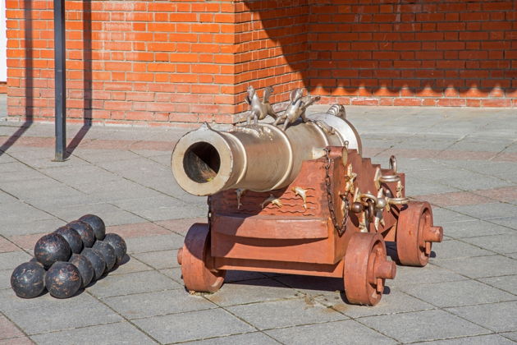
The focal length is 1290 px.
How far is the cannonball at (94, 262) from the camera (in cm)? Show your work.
Edge pixels: (85, 248), (100, 278)
True size ≈ 23.1 cm
Size in pixels = √((100 - 85)² + (278 - 248)²) = 34 px
Distance = focal length × true size / size in pixels = 1290 × 23.1 / 34 = 876.4 cm
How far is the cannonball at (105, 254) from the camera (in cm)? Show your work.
Edge pixels: (97, 240), (113, 268)
True size ≈ 22.7 cm
Size in pixels = √((113 - 97)² + (268 - 240)²) = 32 px
Distance = focal length × true size / size in pixels = 1290 × 22.7 / 32 = 915.1 cm
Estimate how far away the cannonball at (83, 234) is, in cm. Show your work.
Edge pixels: (70, 221), (92, 246)
True size ≈ 22.8 cm
Size in pixels = √((92 - 70)² + (246 - 221)²) = 33 px
Distance = focal length × true size / size in pixels = 1290 × 22.8 / 33 = 891.3 cm
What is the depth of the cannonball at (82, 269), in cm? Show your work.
Edge pixels: (73, 253), (89, 284)
True size ≈ 23.3 cm
Size in pixels = √((89 - 73)² + (284 - 253)²) = 35 px
Distance = focal length × true size / size in pixels = 1290 × 23.3 / 35 = 858.8 cm
